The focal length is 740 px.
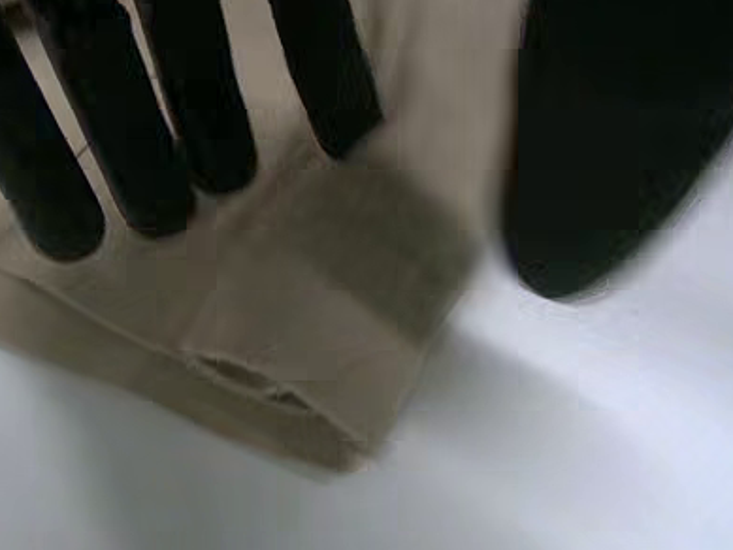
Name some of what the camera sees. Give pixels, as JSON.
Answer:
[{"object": "hem", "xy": [296, 281]}]

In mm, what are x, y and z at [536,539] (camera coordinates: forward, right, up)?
(204, 45, -71)

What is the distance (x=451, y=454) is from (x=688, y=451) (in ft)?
0.218

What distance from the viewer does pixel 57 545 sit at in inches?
7.68

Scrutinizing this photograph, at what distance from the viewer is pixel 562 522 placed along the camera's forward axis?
0.679 feet

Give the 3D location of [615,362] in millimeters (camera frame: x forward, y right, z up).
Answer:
(232, 74, -26)

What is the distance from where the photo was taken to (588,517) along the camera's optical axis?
0.684ft

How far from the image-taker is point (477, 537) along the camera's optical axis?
20.3 cm

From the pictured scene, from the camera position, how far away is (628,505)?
0.211m

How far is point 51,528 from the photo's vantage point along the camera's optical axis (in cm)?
19.7

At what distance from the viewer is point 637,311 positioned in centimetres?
24.1

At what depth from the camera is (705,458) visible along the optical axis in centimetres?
21.9
